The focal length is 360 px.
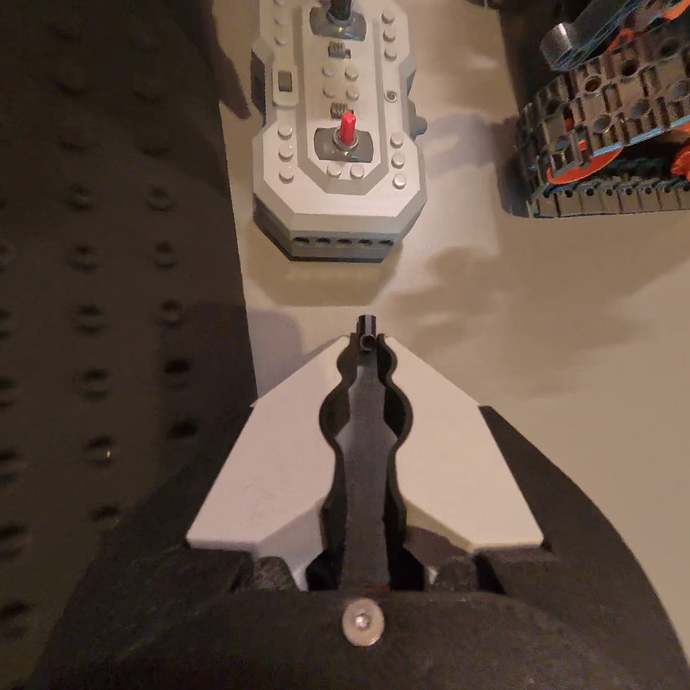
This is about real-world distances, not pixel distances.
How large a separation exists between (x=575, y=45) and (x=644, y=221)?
0.396 ft

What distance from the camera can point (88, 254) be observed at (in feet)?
0.43

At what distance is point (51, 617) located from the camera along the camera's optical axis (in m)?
0.10

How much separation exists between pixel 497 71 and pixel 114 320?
0.21 m

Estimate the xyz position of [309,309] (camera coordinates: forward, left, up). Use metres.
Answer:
(0.158, 0.014, 0.014)

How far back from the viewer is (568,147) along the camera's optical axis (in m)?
0.14

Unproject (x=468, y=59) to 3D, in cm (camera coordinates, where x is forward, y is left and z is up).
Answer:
(19.4, -6.4, 14.5)

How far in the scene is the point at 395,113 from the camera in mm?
142

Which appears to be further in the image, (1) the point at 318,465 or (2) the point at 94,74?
(2) the point at 94,74

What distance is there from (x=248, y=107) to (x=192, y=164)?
0.05m

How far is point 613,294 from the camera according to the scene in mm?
175

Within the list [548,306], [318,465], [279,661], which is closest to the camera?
[279,661]

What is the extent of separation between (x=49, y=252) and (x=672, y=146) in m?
0.28

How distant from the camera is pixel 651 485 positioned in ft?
0.51

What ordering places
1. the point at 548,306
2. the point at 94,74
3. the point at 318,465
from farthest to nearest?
the point at 548,306, the point at 94,74, the point at 318,465

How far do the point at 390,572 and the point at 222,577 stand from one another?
104 mm

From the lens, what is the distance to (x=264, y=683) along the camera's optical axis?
0.136ft

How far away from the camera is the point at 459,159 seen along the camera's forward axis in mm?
181

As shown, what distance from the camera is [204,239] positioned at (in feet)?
0.46

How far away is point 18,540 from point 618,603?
14.9cm

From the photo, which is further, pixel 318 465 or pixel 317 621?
pixel 318 465

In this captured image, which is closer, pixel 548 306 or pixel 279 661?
pixel 279 661

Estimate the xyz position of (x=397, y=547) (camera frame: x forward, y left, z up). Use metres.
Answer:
(0.138, -0.022, -0.082)
